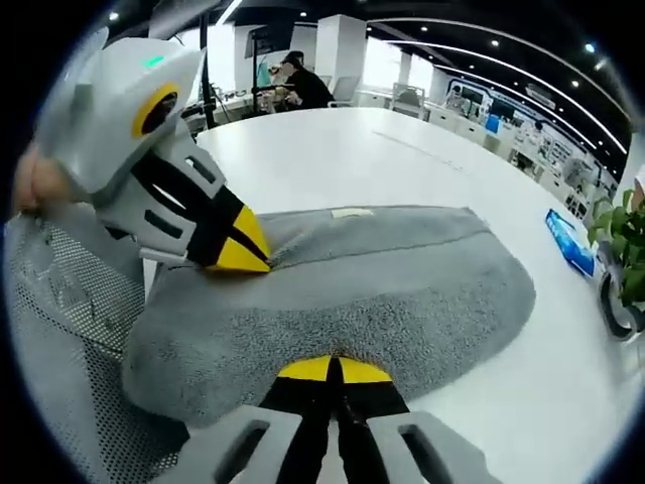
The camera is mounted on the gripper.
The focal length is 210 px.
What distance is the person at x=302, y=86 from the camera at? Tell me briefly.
It's roughly 154.0 centimeters from the lens.
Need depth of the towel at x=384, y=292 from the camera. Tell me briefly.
14.4 centimeters from the camera.
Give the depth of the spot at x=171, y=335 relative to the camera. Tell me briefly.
11.1 centimeters or so.
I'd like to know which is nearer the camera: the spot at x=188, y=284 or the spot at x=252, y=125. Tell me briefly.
Looks like the spot at x=188, y=284.
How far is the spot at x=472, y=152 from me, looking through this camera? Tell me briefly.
56.2 centimeters or so.
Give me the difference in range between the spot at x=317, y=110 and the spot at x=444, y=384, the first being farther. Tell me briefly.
The spot at x=317, y=110 is farther by 67.3 centimeters.
